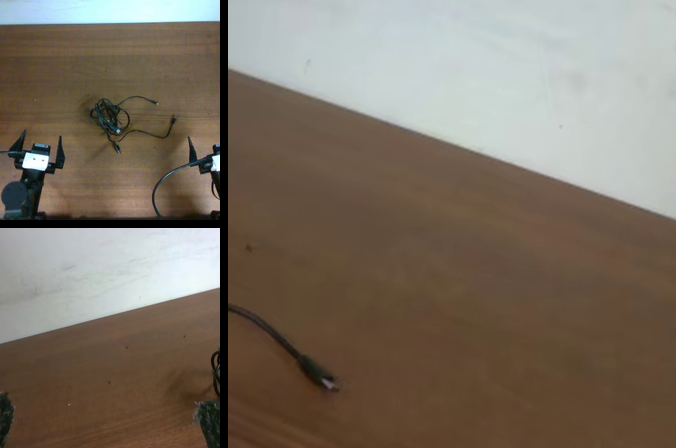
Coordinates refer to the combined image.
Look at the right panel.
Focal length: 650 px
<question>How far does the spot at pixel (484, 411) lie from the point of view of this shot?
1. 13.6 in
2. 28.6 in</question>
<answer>1</answer>
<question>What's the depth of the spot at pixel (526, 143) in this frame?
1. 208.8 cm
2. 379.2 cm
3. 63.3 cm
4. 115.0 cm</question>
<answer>3</answer>
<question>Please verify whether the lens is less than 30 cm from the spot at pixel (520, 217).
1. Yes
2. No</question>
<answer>2</answer>
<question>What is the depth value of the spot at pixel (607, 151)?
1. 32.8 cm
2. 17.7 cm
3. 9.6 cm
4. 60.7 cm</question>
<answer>4</answer>
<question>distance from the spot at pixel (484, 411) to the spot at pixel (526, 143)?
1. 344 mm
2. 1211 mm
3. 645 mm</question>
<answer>1</answer>
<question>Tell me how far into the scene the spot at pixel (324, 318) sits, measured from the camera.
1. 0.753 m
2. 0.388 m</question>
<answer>2</answer>
